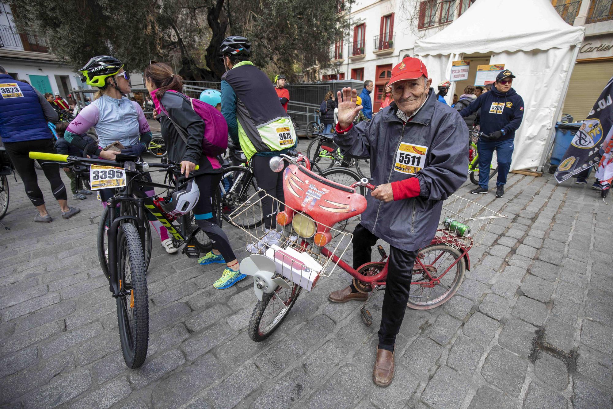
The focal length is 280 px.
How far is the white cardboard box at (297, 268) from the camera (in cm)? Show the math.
Opposite edges: (268, 248), (318, 278)
Actual size ≈ 33.1 cm
Size in the image = √((318 - 268)² + (278 - 248)²) = 58 px
Distance = focal length × actual size / size in the image = 280 × 33.1 / 58 = 159.8 cm
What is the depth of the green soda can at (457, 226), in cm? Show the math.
Opposite edges: (443, 221), (470, 234)
Actual size ≈ 24.3 cm
Size in the image = √((470 - 443)² + (234 - 221)²) = 30 px
Distance = focal length × actual size / size in the image = 280 × 24.3 / 30 = 226.8 cm
